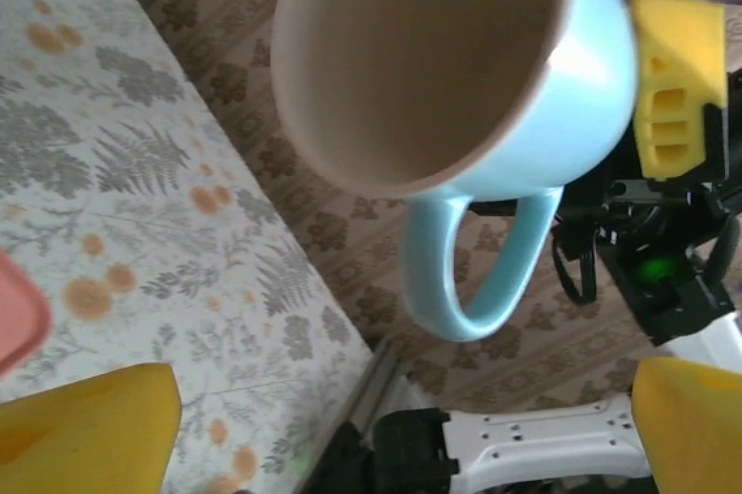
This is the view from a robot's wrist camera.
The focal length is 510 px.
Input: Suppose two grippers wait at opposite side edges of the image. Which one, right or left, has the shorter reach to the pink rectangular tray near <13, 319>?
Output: left
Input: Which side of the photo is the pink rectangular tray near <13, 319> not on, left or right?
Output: right
